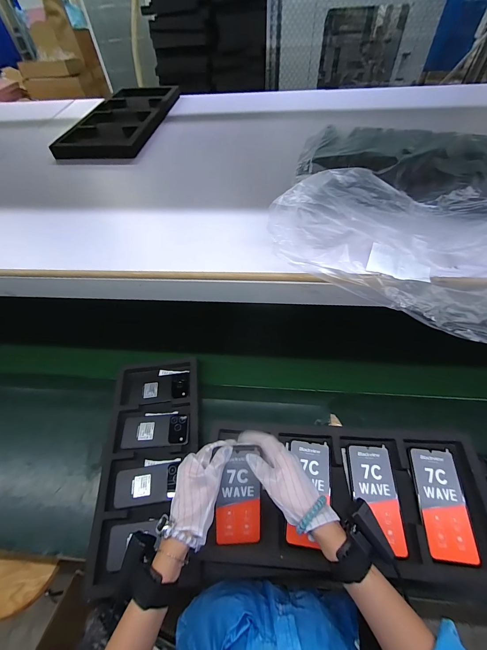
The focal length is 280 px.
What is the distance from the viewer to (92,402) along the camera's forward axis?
80.0 cm

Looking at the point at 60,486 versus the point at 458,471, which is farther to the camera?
the point at 60,486

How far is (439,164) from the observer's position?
0.453m

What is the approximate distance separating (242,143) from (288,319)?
1.969 ft

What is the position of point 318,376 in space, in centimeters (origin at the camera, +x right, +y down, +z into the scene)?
(23.4, 15.8, 88.2)

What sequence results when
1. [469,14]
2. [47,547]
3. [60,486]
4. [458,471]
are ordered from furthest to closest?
[469,14]
[60,486]
[47,547]
[458,471]

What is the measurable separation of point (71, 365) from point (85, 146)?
60.0cm

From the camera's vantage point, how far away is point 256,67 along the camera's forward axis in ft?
5.868

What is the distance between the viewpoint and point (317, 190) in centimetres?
38.3

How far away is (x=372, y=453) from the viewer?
0.532m

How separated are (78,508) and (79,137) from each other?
930 mm

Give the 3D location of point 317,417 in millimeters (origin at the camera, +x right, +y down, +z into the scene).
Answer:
(188, 233, 717)

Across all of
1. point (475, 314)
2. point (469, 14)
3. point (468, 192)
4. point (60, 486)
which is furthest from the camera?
point (469, 14)

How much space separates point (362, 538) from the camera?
369 millimetres

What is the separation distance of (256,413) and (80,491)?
0.438 metres

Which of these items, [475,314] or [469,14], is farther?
[469,14]

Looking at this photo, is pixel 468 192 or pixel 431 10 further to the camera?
pixel 431 10

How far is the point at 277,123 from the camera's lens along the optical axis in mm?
1049

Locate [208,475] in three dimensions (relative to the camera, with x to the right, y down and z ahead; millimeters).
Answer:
(-50, 216, 409)

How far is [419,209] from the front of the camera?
0.439m

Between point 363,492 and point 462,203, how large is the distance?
498 mm

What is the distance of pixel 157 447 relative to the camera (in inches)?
26.79

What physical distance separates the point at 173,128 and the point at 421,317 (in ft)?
2.975
